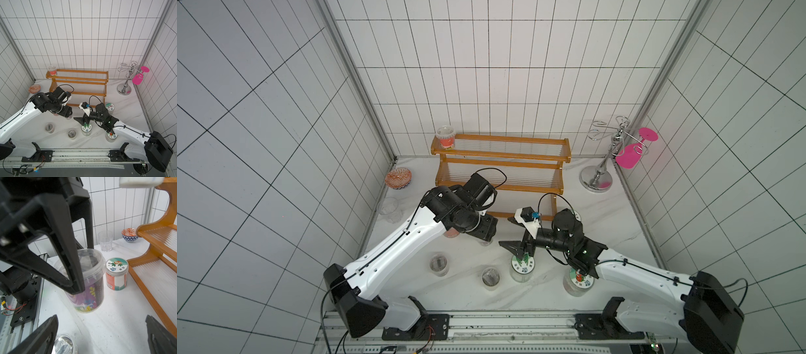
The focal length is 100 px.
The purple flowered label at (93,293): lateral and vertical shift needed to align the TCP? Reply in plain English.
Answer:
Aiming the tool tip at the purple flowered label at (93,293) without moving forward requires 0.4 inches to the left and 0.2 inches up.
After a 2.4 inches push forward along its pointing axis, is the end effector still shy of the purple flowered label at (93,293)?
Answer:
no
